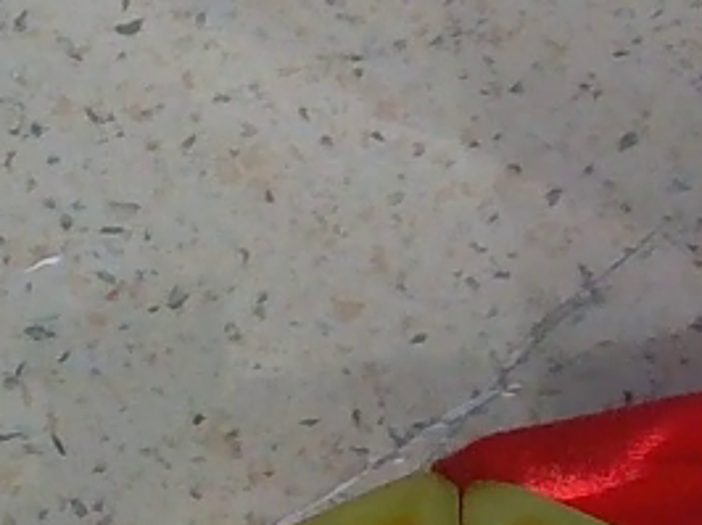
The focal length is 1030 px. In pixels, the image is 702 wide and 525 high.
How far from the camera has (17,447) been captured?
6.47 inches

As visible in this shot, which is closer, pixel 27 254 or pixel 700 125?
pixel 27 254

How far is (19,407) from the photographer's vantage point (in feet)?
0.541

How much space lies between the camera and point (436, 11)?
18.3 centimetres

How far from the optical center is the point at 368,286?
177 millimetres

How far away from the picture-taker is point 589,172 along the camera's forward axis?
0.186 m

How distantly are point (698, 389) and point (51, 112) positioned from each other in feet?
0.404

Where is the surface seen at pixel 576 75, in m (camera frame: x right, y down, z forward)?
(0.042, -0.035, 0.187)

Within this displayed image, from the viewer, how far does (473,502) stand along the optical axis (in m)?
0.086

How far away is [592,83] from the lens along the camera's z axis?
18.8 centimetres

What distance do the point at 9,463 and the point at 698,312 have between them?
120 mm

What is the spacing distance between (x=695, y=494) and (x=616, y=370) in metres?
0.025

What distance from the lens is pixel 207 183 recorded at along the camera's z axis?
17.3cm

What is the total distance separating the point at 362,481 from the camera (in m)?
0.174

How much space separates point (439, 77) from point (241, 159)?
0.125 ft

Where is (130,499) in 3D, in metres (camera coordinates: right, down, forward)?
(-0.034, 0.036, 0.167)

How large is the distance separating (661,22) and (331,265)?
80 mm

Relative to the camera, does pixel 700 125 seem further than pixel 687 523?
Yes

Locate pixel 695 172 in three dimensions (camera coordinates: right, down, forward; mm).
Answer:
(66, -17, 190)

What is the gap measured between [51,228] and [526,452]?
85 millimetres
